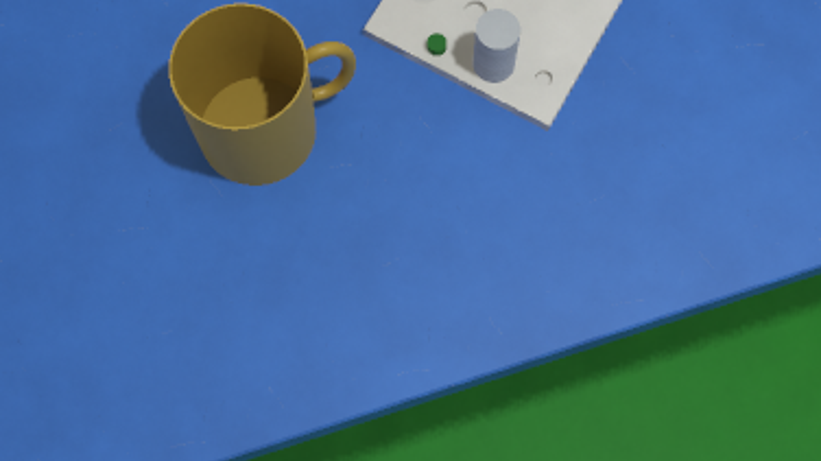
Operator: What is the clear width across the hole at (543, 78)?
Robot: Approx. 0.5 inches
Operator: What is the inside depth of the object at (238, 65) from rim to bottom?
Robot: Approx. 4.5 inches
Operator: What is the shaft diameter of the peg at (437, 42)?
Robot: Approx. 0.6 inches
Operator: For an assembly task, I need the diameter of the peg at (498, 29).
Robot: Approx. 1.2 inches
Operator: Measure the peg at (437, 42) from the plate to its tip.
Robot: Approx. 0.3 inches
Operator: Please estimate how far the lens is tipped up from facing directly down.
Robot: Approx. 17 deg
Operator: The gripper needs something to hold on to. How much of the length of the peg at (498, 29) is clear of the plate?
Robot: Approx. 2.3 inches
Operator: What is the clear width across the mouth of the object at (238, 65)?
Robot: Approx. 3.4 inches
